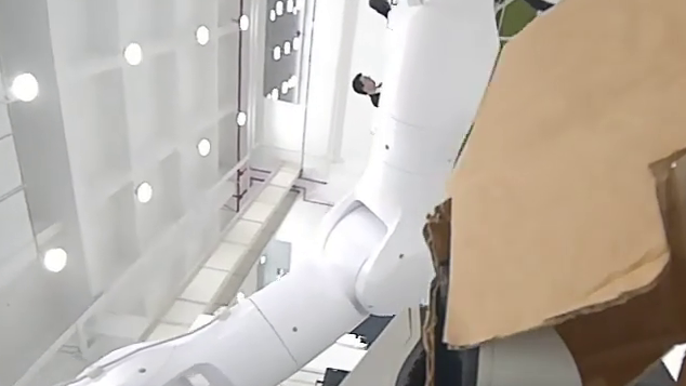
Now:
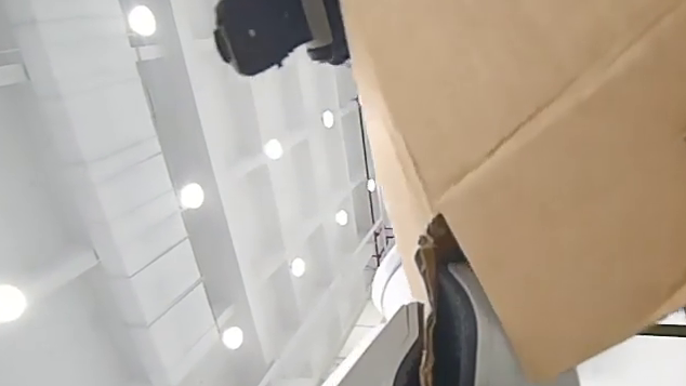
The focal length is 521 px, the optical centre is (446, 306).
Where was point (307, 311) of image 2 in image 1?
[150, 243]
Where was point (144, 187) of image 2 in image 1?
out of view
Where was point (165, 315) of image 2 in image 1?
out of view
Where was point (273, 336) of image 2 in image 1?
[104, 265]
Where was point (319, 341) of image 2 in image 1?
[160, 277]
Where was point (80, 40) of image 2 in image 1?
out of view
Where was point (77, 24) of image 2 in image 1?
out of view
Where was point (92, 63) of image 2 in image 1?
out of view
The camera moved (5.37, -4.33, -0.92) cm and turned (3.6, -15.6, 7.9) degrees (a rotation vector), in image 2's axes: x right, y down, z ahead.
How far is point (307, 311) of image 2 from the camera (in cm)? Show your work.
In image 1: (150, 243)
Lens distortion: small
Corrected for the turn = (150, 243) rotated by (-3.6, 15.6, -7.9) degrees = (313, 309)
Parallax in x = 313 - 307 = 6 px, too small to triangulate
Depth by eye ≈ 643.2 cm
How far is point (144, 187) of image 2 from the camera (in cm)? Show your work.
In image 1: out of view, so can't triangulate
Depth by eye ≈ 442.9 cm
